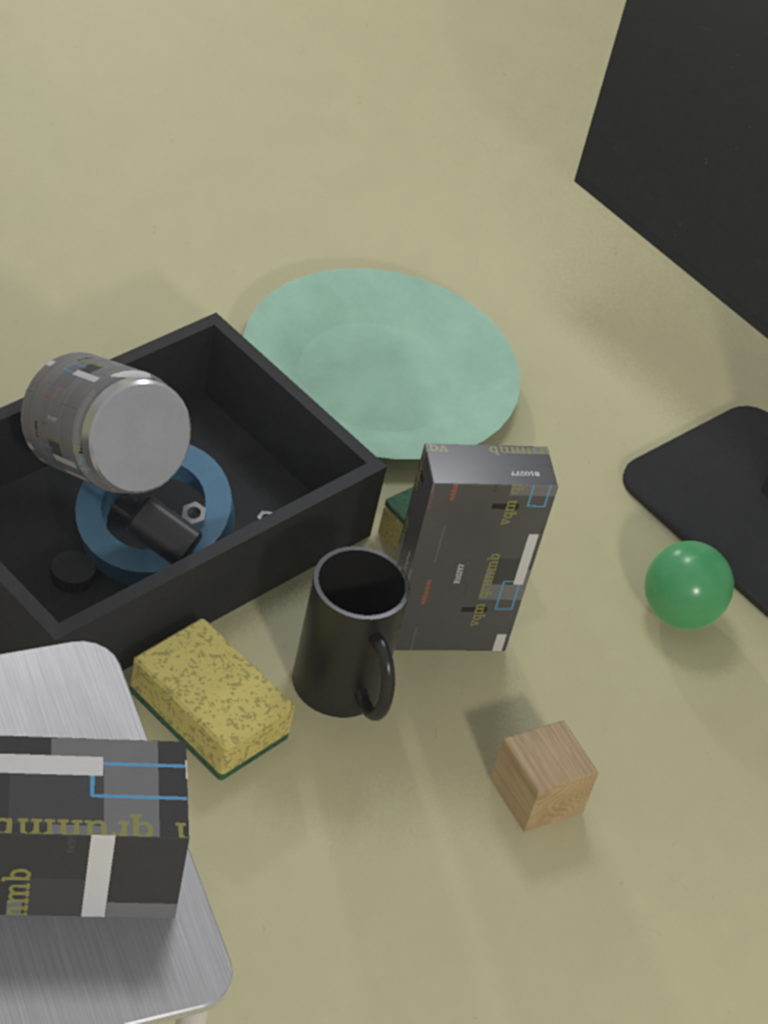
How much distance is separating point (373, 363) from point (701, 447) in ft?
0.908

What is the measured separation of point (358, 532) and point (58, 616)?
239 millimetres

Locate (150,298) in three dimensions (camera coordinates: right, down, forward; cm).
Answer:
(-19.3, -17.7, 179.0)

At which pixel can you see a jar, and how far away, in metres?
[105,423], 1.467 metres

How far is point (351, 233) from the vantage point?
1896 millimetres

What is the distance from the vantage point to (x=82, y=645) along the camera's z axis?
1.333 meters

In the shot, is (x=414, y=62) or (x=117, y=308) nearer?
(x=117, y=308)

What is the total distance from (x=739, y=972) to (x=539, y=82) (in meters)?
1.001

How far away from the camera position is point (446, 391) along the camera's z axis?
1.767 metres

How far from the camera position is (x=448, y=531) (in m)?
1.480

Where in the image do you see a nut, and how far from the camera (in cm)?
(197, 510), 155.2 cm

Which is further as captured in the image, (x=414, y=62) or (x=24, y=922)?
(x=414, y=62)

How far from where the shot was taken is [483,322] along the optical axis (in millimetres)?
1810

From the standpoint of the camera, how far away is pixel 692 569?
1586mm

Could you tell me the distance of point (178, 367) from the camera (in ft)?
5.481

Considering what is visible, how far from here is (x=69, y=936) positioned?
1.188 m

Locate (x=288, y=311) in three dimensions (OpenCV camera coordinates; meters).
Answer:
(-0.079, -0.166, 1.786)

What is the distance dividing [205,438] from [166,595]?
22.7 cm

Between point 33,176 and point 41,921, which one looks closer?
point 41,921
